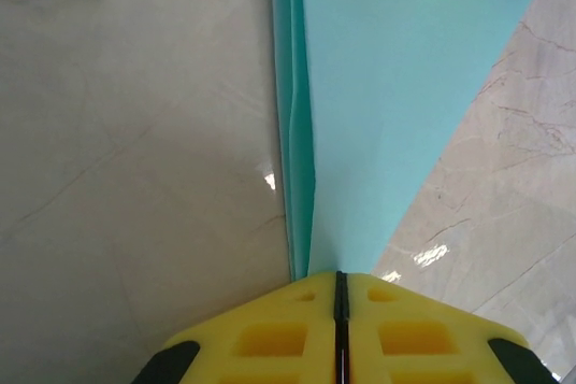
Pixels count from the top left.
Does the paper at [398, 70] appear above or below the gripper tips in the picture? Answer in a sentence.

The paper at [398, 70] appears above the gripper tips in the picture.

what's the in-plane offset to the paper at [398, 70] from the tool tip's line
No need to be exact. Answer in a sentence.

Aiming the tool tip at the paper at [398, 70] without moving forward requires 13 mm to the right and 44 mm up.

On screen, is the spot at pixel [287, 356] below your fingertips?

Yes.

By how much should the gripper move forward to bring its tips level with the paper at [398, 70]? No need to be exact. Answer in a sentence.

Measured along the approach axis, the fingertips are short of the paper at [398, 70] by 22 mm.

